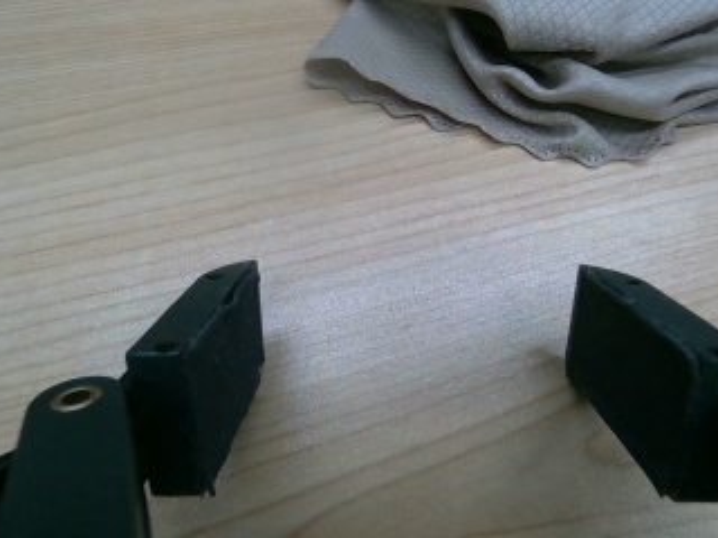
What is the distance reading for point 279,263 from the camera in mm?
117

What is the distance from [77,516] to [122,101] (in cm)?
13.3

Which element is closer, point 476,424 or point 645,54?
point 476,424

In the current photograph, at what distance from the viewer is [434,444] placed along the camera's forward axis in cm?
9.6

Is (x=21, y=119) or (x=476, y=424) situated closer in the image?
(x=476, y=424)

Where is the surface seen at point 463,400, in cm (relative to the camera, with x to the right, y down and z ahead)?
(2.2, 2.7, 10.0)

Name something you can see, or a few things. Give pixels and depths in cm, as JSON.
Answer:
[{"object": "cloth", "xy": [591, 68], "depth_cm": 12.9}]

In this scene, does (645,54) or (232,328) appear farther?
(645,54)

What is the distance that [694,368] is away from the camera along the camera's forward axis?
0.198 ft

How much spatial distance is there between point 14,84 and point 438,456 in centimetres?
16.3

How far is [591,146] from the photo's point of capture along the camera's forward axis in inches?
5.31

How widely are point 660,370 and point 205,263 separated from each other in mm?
95

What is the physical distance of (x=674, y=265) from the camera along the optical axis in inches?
4.55

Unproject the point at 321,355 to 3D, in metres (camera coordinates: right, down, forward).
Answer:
(-0.008, 0.019, 0.106)

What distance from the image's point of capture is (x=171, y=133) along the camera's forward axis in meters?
0.139

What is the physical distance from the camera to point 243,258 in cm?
11.8

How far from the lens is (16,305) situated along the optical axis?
11.2 centimetres

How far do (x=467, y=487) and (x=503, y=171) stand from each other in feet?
0.264
